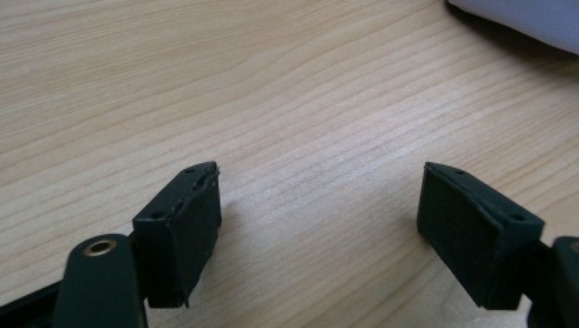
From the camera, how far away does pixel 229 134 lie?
0.12 meters

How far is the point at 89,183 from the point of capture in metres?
0.11

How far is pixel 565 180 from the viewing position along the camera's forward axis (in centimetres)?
11.2

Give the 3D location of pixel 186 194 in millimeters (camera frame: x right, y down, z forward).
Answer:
(-25, 7, 72)

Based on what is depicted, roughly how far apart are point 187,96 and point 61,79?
6.1cm

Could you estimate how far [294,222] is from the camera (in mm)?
104

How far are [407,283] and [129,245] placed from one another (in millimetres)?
81

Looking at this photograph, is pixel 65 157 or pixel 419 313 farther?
pixel 65 157

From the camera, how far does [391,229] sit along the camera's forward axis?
10.3cm

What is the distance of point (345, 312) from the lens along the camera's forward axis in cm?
9.1

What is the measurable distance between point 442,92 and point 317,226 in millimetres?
85

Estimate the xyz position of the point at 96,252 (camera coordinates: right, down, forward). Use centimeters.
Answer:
(-4.0, 1.8, 6.2)

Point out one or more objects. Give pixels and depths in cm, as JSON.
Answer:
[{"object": "pouch", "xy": [522, 20], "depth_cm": 13.0}]

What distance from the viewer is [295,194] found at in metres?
0.11

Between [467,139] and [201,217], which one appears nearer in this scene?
[201,217]

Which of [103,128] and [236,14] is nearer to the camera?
[103,128]

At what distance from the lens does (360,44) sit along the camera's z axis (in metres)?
0.15

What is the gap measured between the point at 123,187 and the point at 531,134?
0.16 meters
